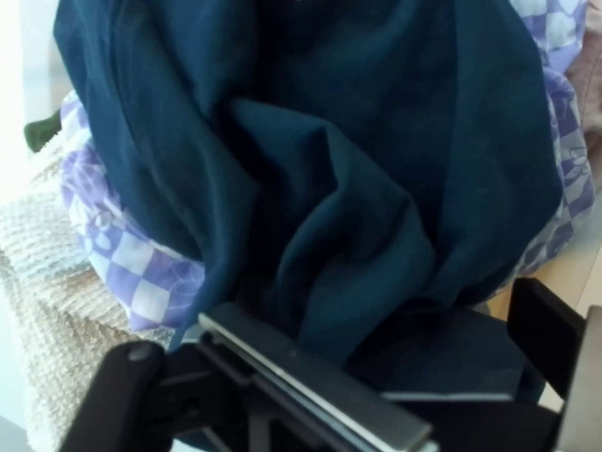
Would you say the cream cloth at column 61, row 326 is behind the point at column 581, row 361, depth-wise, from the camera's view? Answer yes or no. Yes
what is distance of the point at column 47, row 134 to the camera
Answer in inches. 10.5
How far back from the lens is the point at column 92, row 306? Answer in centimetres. 21.8
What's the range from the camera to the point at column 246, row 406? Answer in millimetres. 97
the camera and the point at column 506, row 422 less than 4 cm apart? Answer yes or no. No
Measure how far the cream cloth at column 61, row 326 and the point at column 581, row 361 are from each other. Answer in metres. 0.230
